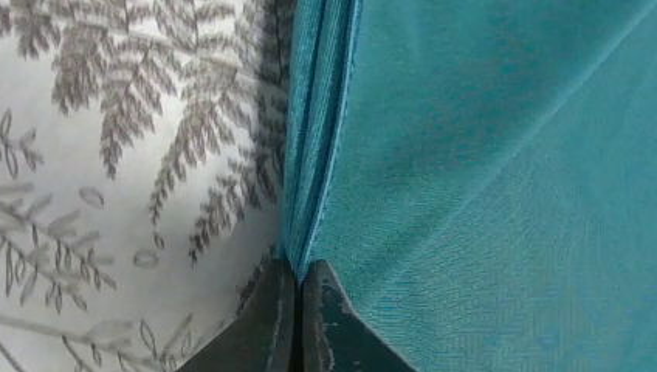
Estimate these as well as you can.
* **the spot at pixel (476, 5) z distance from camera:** 7 inches
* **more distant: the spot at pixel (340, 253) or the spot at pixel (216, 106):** the spot at pixel (340, 253)
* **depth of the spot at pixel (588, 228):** 9 inches
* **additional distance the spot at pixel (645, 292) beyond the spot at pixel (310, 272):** 5 inches
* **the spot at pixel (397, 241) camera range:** 7 inches
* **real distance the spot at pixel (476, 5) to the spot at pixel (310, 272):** 4 inches
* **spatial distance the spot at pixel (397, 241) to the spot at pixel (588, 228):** 3 inches
